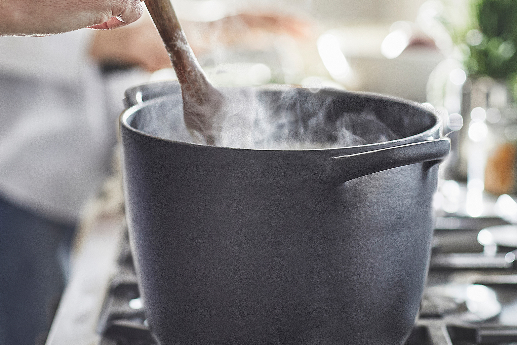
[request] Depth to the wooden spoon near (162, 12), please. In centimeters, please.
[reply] Approximately 71.8 centimeters.
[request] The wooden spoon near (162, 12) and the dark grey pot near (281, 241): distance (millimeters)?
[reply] Estimated: 183 millimeters.
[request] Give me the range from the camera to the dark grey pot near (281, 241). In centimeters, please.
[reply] The camera is 63.5 centimeters from the dark grey pot near (281, 241).
